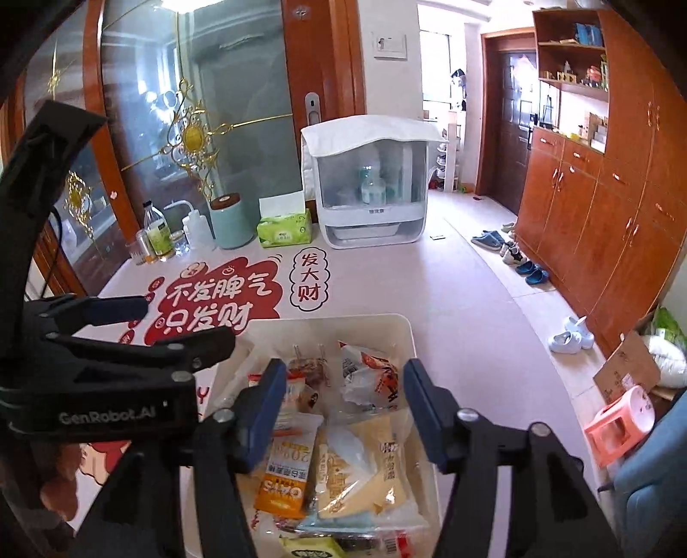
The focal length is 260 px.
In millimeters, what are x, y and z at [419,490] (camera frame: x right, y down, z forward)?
(71, 185, 191)

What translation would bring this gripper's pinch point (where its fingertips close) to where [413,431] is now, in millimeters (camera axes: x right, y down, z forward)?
(69, 101, 105)

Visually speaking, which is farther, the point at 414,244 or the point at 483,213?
the point at 483,213

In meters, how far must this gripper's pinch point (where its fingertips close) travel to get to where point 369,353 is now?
0.21

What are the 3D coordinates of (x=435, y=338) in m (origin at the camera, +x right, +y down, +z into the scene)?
(0.149, 0.071, 0.409)

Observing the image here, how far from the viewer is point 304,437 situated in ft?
0.81

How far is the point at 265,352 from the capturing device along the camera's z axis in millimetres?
383

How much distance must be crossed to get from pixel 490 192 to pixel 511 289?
1.83m

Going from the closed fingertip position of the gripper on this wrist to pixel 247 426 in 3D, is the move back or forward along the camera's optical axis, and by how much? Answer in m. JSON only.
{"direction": "back", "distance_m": 0.055}

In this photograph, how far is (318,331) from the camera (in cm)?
35.4

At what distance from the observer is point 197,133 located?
21.38 inches

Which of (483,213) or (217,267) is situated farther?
(483,213)

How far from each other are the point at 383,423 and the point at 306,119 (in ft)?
2.26

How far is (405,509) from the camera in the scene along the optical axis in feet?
0.57

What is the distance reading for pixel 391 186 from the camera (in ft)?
1.75

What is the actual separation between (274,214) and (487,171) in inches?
116.47

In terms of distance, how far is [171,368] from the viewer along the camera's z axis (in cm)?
8.1

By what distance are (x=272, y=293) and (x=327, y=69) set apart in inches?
22.42

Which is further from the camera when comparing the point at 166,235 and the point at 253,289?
the point at 166,235

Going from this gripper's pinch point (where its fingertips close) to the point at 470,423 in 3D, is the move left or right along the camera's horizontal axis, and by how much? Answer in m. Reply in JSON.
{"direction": "right", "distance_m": 0.041}

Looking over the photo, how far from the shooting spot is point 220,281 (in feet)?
1.86

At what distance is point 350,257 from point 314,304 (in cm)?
16.5

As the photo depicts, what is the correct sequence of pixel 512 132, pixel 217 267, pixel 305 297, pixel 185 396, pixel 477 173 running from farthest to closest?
pixel 477 173 → pixel 512 132 → pixel 217 267 → pixel 305 297 → pixel 185 396

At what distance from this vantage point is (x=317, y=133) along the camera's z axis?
1.462 ft

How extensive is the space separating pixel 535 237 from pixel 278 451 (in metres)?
2.17

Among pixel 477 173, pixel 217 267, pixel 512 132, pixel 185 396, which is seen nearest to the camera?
pixel 185 396

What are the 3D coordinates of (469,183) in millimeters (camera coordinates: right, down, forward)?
(1565, -1414, 2817)
